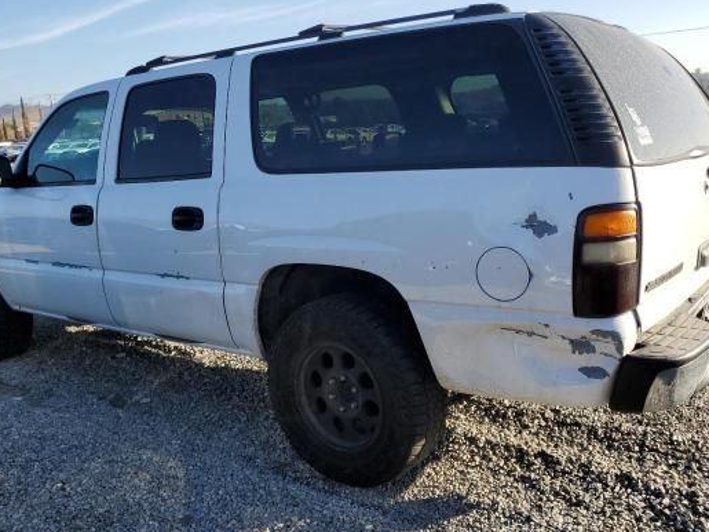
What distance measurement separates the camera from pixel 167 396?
436 centimetres

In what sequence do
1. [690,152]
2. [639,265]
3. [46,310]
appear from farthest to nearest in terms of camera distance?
[46,310], [690,152], [639,265]

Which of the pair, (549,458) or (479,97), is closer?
(479,97)

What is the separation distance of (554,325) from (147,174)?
2.39 metres

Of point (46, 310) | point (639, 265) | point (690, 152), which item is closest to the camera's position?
point (639, 265)

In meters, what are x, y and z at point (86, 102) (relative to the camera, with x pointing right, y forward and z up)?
(-1.70, 4.34, 1.03)

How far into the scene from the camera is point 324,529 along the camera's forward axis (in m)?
2.83

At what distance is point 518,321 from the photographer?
2.55 meters

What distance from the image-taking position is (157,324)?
3861mm

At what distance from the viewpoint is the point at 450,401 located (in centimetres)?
396

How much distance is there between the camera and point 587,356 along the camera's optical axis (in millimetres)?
2482

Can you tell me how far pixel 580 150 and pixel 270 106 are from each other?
1549mm

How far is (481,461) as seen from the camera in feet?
11.0

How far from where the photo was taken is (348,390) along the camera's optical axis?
312 cm

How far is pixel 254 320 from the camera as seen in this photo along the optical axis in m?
3.39

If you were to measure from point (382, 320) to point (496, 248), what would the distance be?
2.08ft

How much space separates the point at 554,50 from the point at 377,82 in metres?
0.76

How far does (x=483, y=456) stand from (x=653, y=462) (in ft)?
2.51

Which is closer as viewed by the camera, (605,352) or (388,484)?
(605,352)

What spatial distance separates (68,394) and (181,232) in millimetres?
1654

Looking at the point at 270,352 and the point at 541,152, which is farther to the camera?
the point at 270,352

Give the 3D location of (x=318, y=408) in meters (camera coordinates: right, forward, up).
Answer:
(-0.17, 3.23, -0.66)

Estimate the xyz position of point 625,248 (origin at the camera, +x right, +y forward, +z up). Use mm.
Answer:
(924, 2389, 59)
